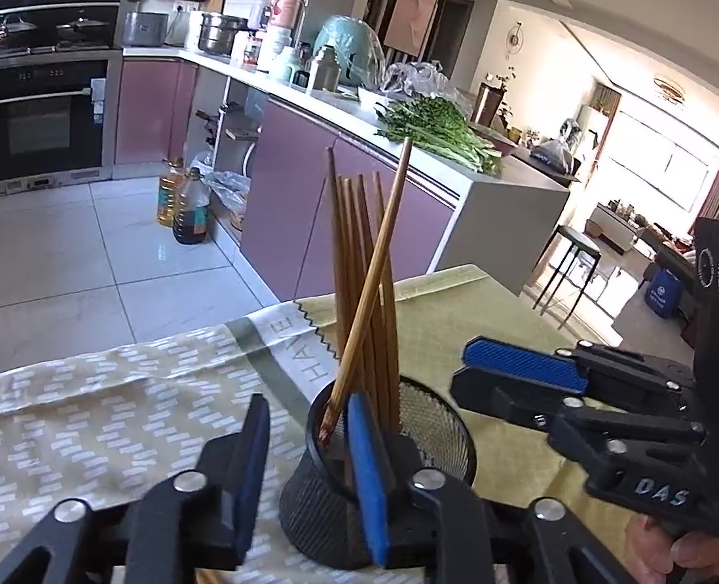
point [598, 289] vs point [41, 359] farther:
Point [598, 289]
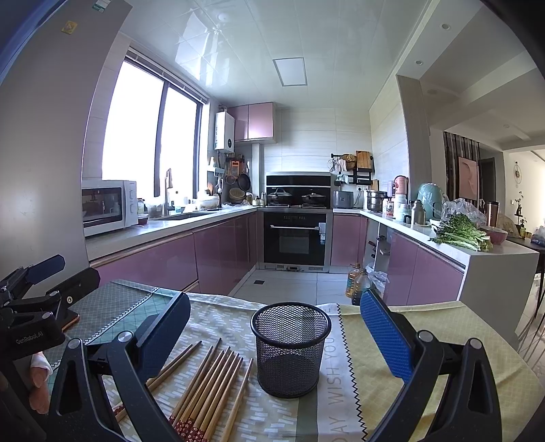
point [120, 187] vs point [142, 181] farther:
Point [142, 181]
